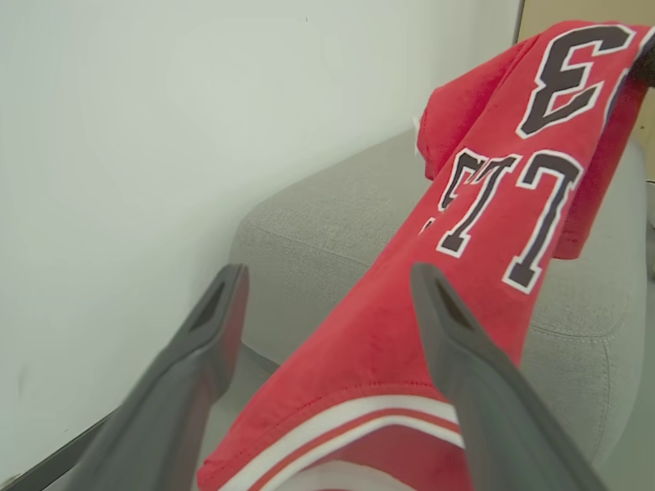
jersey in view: Yes
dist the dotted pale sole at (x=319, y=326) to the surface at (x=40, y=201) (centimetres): No dotted pale sole visible
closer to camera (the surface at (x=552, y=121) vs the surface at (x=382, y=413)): surface at (x=382, y=413)
